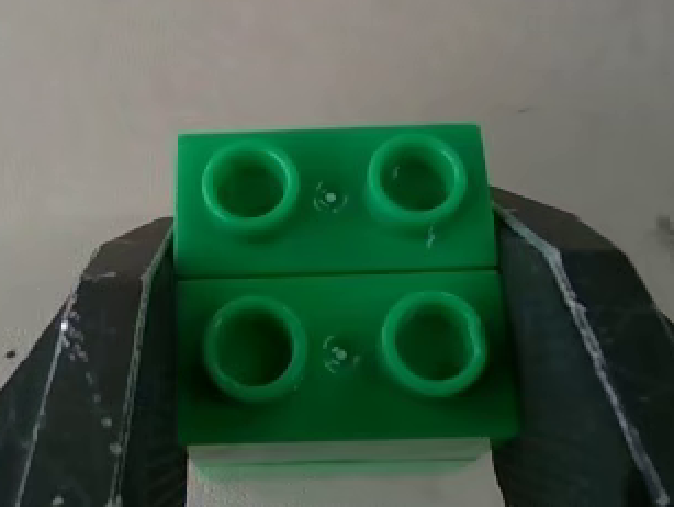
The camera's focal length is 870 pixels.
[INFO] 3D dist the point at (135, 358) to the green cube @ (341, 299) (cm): 2.4
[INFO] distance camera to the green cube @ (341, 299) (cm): 8.5
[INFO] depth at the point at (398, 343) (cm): 8.4
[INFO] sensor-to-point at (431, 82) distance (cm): 13.6
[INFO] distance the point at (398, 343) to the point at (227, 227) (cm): 2.0
